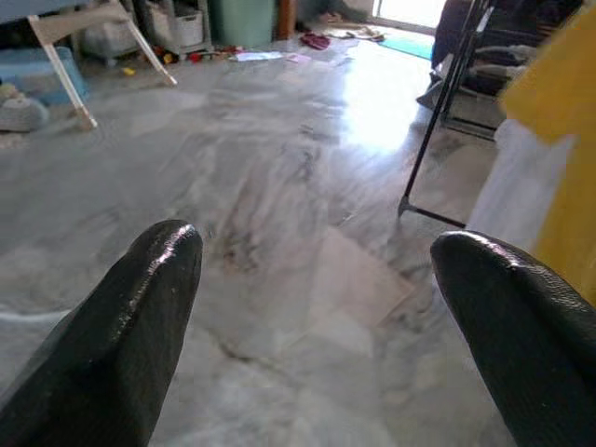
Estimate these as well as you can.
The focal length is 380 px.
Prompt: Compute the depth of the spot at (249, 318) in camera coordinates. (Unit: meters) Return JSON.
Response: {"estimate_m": 0.913}

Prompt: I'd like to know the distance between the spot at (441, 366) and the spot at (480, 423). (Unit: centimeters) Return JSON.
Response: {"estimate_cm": 13.4}

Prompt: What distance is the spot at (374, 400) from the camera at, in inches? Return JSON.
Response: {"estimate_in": 32.1}

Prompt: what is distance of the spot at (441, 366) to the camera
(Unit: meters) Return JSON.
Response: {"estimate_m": 0.886}

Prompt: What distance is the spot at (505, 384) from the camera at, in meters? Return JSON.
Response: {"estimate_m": 0.073}

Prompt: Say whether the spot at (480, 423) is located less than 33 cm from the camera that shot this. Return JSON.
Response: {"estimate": false}

